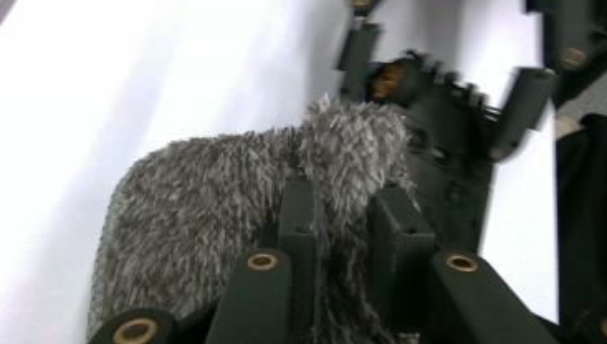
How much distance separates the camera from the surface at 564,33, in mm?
Depth: 133 mm.
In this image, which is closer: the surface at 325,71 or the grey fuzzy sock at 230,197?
The grey fuzzy sock at 230,197 is in front.
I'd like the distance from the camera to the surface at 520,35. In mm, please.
That's 231 mm.
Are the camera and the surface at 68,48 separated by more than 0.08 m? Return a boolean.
true
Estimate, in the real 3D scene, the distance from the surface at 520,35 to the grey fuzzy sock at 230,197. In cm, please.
About 22.9 cm, straight-line.
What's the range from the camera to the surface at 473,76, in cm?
It's roughly 21.5 cm from the lens.
